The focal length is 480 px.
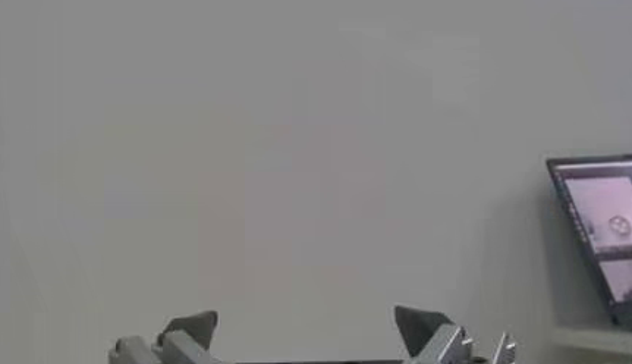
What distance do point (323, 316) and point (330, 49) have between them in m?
0.383

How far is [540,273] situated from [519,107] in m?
0.256

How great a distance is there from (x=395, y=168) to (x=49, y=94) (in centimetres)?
48.9

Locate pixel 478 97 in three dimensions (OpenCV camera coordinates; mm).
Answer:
(248, -128, 761)

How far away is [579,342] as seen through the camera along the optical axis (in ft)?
2.056

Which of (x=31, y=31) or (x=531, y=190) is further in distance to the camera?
(x=531, y=190)

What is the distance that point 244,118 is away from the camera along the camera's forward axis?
678 millimetres

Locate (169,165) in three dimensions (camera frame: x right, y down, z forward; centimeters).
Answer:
(-20.0, -2.2, 65.3)

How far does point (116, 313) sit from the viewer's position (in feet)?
2.012

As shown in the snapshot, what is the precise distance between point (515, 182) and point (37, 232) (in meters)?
0.685

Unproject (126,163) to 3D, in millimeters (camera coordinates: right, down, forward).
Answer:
(-256, -24, 644)

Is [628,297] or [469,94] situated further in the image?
[469,94]

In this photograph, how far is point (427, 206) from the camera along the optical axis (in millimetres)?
711

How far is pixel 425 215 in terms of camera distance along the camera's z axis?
70.8 cm

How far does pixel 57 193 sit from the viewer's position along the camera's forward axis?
0.624m

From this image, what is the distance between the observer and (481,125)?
0.754m

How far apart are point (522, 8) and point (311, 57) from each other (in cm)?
36.6

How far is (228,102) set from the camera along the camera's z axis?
67.8 cm

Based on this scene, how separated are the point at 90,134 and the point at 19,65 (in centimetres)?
13.1

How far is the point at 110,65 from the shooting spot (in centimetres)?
65.8

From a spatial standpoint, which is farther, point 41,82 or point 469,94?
point 469,94
